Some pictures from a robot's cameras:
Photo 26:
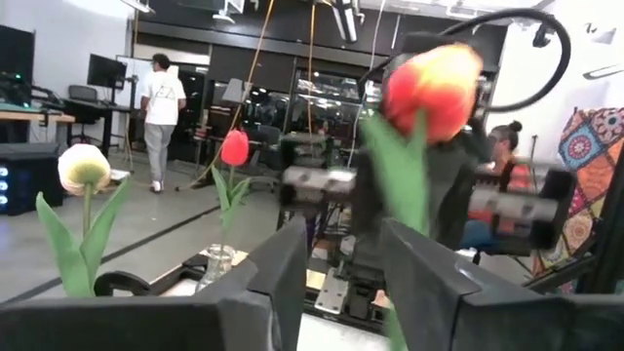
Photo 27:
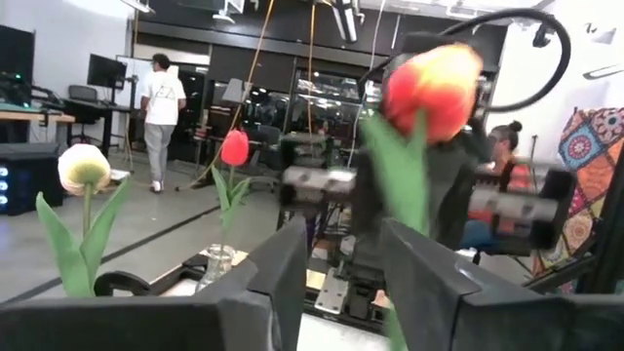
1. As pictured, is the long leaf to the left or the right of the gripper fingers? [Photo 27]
Left
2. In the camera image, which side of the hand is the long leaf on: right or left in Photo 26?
Left
